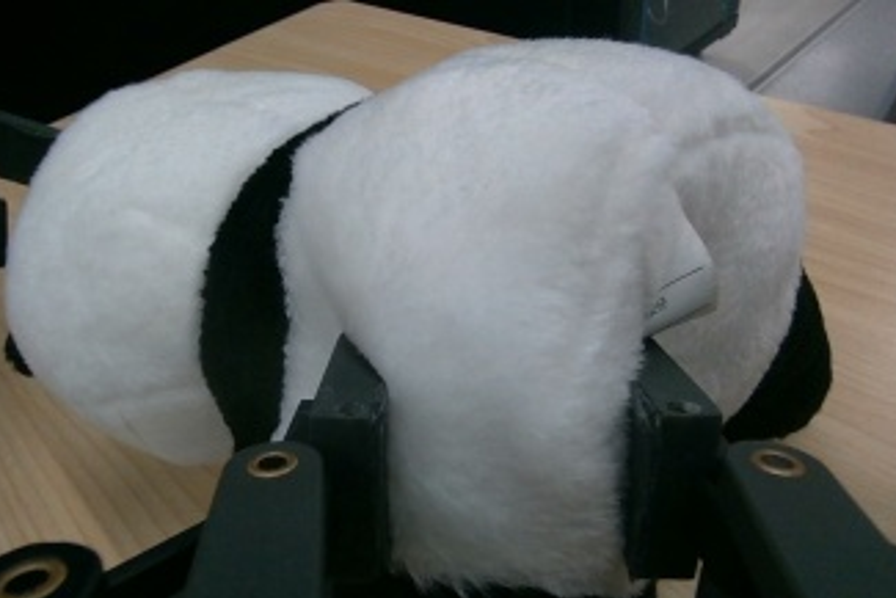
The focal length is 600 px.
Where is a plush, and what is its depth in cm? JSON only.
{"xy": [467, 216], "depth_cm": 7.7}
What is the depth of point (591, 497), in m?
0.076
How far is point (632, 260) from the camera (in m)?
0.077
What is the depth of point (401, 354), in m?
0.079
